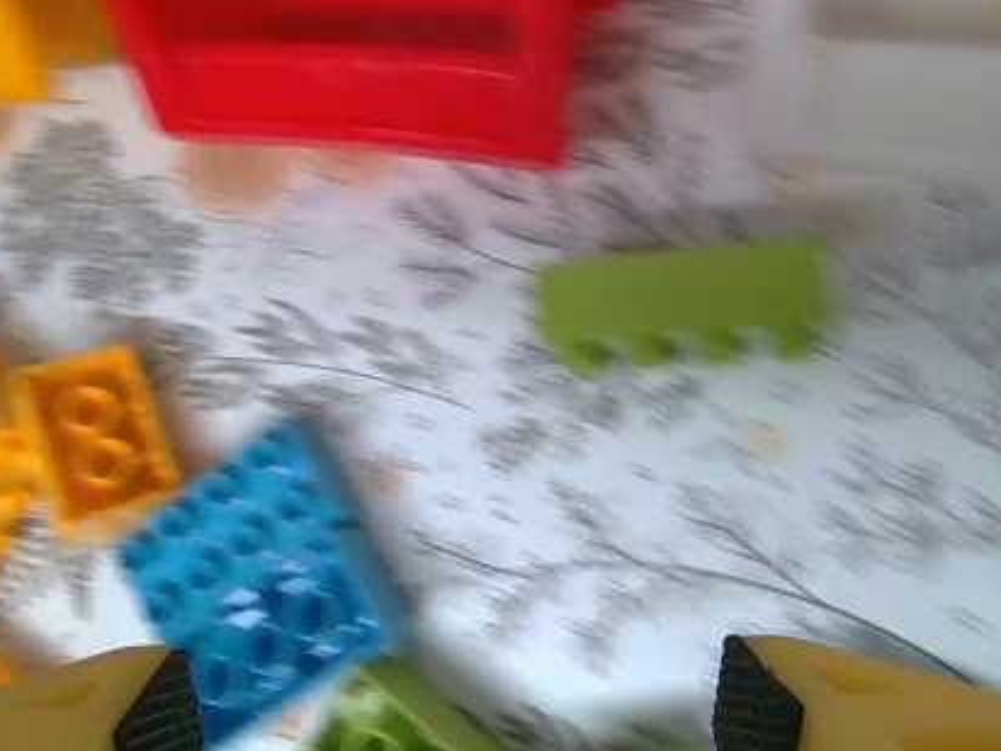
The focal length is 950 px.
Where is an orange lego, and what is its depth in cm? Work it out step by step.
Position in the image: (88, 421)
Opposite edges: (68, 359), (128, 534)
Span in pixels = √((128 − 68)² + (534 − 359)²) = 185 px
True span ≈ 5.2 cm
Depth = focal length × true span ÷ span in pixels = 950 × 5.2 ÷ 185 = 26.7 cm
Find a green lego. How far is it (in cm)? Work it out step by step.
Position in the image: (662, 307)
Opposite edges: (543, 318), (826, 295)
Span in pixels = √((826 − 543)² + (318 − 295)²) = 284 px
True span ≈ 6.1 cm
Depth = focal length × true span ÷ span in pixels = 950 × 6.1 ÷ 284 = 20.4 cm
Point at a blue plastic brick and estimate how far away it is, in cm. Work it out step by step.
Position in the image: (256, 569)
Opposite edges: (200, 479), (316, 684)
Span in pixels = √((316 − 200)² + (684 − 479)²) = 236 px
True span ≈ 6.1 cm
Depth = focal length × true span ÷ span in pixels = 950 × 6.1 ÷ 236 = 24.6 cm
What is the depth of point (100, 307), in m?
0.300
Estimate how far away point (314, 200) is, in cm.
27.9
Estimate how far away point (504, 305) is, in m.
0.255
